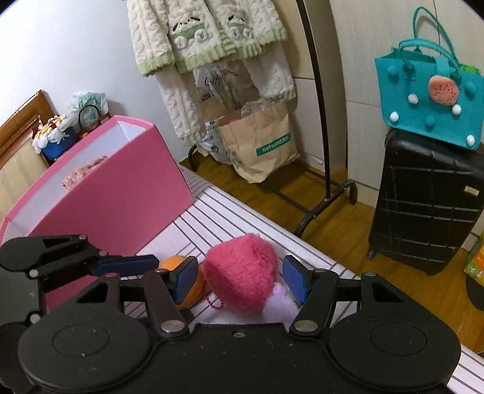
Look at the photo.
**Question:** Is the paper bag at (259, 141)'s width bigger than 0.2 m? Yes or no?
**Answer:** Yes

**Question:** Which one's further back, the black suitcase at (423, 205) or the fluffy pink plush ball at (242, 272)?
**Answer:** The black suitcase, I'd say.

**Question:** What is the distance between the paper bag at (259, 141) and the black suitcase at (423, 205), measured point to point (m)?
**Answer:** Looks like 0.688 m.

